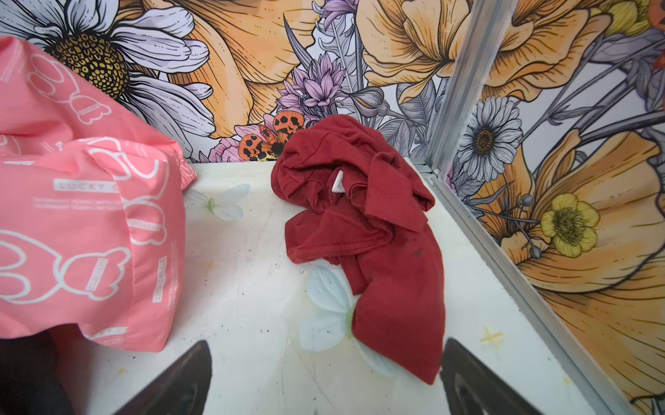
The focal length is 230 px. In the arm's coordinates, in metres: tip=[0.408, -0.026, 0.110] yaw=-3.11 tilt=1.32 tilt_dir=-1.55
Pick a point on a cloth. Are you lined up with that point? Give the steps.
Cloth: at (363, 228)
Going straight down, the gripper lands: below the picture
Offset right in the picture ≈ 0.041 m
Offset up in the picture ≈ 0.130 m
Picture right, in the arm's axes = (cos(yaw), sin(yaw)) = (cos(-3.11), sin(-3.11)) = (-1.000, -0.032)
Picture up, in the arm's axes = (-sin(yaw), cos(yaw)) = (0.032, -1.000)
Move = offset right · picture right + offset up · picture up = 0.041 · (-1.000, -0.032) + 0.130 · (0.032, -1.000) = (-0.037, -0.131) m
Target = tip + move = (0.408, -0.026) + (-0.037, -0.131) = (0.371, -0.157) m
Length of the move = √((-0.037)² + (-0.131)²) = 0.136 m
Lined up (within 0.02 m)? 0.136 ≥ 0.02, so no
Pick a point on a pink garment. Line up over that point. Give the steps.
Pink garment: at (95, 175)
Going straight down, the gripper lands: below the picture
Offset right in the picture ≈ -0.120 m
Offset up in the picture ≈ 0.070 m
Picture right, in the arm's axes = (cos(yaw), sin(yaw)) = (cos(-3.11), sin(-3.11)) = (-1.000, -0.032)
Picture up, in the arm's axes = (-sin(yaw), cos(yaw)) = (0.032, -1.000)
Move = offset right · picture right + offset up · picture up = -0.120 · (-1.000, -0.032) + 0.070 · (0.032, -1.000) = (0.122, -0.066) m
Target = tip + move = (0.408, -0.026) + (0.122, -0.066) = (0.530, -0.092) m
Length of the move = √(0.122² + (-0.066)²) = 0.139 m
Already lined up (within 0.02 m)? 0.139 ≥ 0.02, so no
